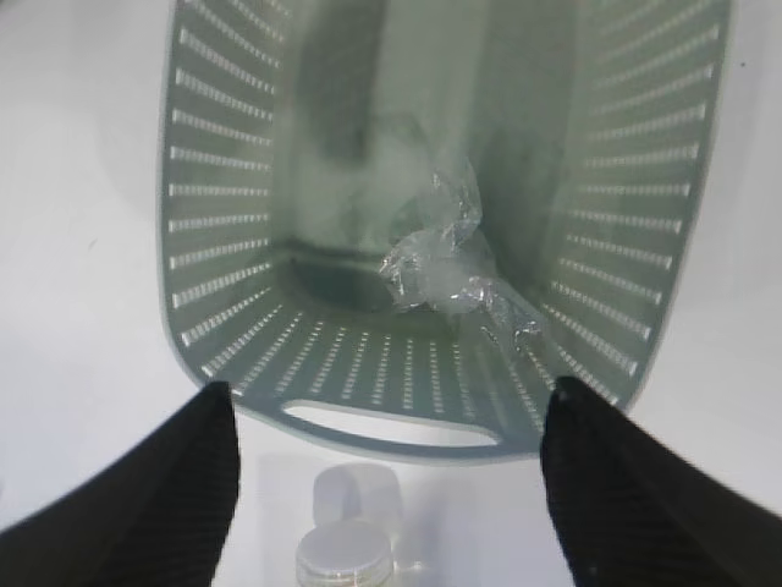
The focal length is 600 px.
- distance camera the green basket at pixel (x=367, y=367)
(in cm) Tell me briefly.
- About 23.1 centimetres.
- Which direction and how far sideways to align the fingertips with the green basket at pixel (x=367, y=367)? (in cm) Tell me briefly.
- Estimate: 0.6 centimetres to the left.
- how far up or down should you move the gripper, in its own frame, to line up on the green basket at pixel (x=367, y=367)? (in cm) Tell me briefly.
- It's 5.6 centimetres down.
